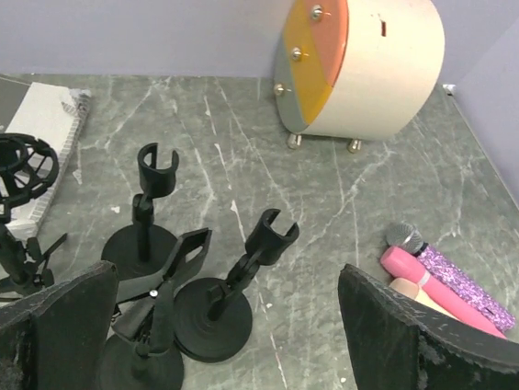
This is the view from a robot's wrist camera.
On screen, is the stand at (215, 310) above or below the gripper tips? below
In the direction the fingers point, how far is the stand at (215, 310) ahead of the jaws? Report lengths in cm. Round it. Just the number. 14
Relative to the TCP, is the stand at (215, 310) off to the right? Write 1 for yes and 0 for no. 0
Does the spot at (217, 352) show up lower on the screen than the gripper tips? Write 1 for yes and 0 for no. 1
